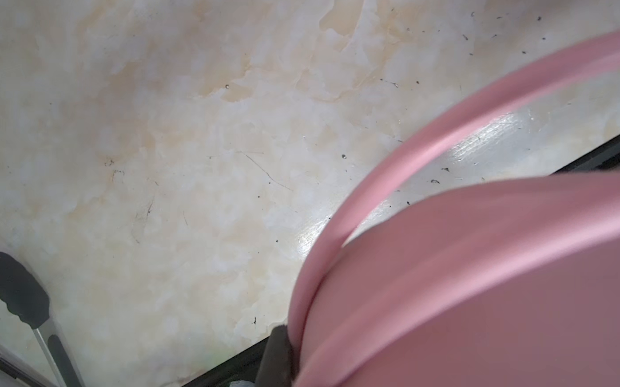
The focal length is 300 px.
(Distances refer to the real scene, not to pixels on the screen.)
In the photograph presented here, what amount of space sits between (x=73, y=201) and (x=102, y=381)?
0.219 meters

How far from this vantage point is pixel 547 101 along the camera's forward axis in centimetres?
27.1

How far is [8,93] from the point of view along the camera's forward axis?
0.271 m

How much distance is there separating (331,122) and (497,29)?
15.6 cm

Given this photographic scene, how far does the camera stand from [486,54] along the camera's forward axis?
26.0cm

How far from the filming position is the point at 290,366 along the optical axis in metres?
0.080

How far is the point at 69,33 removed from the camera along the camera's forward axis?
0.837 feet

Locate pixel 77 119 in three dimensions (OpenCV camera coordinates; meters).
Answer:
(-0.229, -0.068, 0.278)

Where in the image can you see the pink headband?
(464, 113)

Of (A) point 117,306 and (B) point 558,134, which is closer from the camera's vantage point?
(B) point 558,134

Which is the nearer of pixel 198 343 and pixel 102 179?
pixel 102 179

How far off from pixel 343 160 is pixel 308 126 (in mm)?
45

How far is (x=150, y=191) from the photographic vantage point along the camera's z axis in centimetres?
29.8

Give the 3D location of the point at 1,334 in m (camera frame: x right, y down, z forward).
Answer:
(-0.370, 0.158, 0.350)

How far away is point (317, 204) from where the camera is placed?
301mm

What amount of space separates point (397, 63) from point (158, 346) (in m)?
0.387

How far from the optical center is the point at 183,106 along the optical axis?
27.4 cm

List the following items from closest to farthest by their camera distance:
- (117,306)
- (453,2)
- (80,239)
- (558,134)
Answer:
(453,2)
(558,134)
(80,239)
(117,306)
